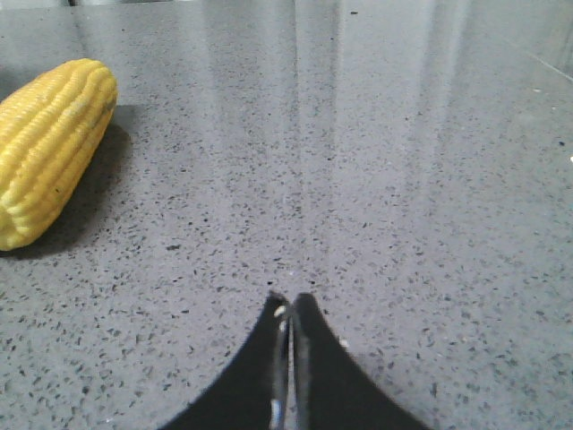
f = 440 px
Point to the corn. x=49, y=148
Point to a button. not in view
